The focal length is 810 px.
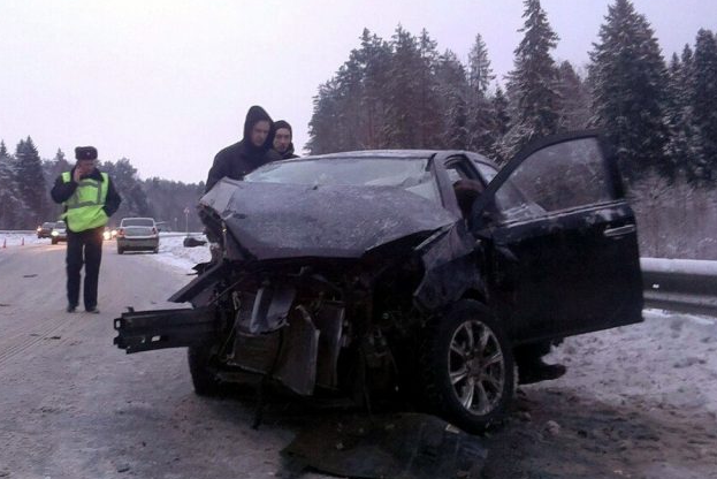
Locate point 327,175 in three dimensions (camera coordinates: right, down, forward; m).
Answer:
(-0.21, -0.43, 5.43)

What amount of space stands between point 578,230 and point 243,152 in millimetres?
3353

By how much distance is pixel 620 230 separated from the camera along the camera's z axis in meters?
5.47

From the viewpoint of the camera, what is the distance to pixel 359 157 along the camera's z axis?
18.6ft

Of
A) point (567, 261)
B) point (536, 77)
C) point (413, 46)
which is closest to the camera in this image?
point (567, 261)

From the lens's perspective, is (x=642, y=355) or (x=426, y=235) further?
(x=642, y=355)

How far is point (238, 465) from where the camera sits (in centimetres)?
395

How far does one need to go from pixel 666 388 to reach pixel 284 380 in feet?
9.29

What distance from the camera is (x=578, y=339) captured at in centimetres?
710

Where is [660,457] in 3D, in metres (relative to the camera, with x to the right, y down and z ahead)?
(1.55, 1.12, 4.16)

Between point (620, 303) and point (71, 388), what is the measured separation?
3.73 meters

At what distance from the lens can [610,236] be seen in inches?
213

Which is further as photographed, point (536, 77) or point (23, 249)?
point (536, 77)

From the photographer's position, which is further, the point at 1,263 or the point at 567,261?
the point at 1,263

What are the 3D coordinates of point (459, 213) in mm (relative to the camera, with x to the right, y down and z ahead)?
(595, -152, 4761)

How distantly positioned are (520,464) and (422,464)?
1.75ft

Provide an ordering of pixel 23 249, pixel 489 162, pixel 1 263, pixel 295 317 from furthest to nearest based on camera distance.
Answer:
1. pixel 23 249
2. pixel 1 263
3. pixel 489 162
4. pixel 295 317

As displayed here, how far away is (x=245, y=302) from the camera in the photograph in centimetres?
447

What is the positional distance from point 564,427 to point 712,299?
8.48 ft

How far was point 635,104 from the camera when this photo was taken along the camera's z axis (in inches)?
1725

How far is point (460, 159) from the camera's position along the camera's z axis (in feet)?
18.3

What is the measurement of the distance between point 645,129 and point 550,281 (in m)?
41.9

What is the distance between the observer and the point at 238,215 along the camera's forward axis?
4440 millimetres
